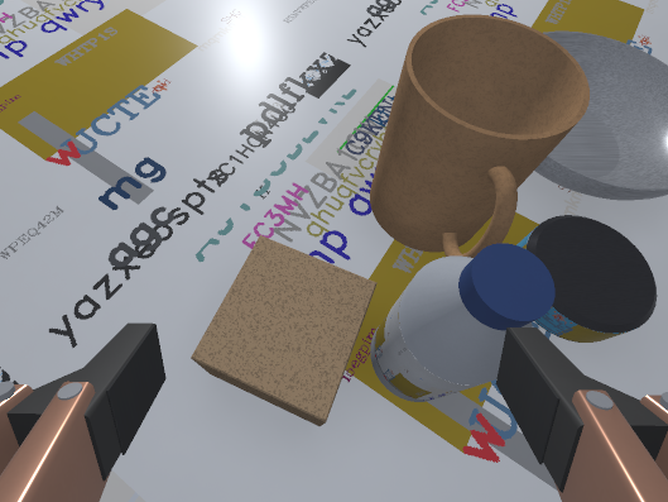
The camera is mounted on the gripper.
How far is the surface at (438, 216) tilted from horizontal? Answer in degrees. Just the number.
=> 89
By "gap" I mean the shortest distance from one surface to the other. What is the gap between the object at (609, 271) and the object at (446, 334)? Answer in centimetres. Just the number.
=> 5.7
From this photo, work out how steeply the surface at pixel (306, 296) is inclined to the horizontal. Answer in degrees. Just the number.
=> 0
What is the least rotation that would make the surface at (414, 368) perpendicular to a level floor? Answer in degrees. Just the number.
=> 0
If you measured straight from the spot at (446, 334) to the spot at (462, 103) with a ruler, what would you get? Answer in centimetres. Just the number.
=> 19.0
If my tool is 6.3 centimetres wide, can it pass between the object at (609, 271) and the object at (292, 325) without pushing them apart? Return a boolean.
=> True
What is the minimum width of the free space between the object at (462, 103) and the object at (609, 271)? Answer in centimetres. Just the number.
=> 2.8
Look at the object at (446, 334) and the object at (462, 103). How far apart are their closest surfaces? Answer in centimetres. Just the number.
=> 1.8
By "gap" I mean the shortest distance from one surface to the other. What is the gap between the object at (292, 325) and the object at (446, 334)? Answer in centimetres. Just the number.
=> 1.2
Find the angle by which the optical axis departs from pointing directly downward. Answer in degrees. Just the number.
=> 26
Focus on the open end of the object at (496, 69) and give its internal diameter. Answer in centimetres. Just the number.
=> 9.1
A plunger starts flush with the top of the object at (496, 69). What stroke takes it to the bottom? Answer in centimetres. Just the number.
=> 12.4
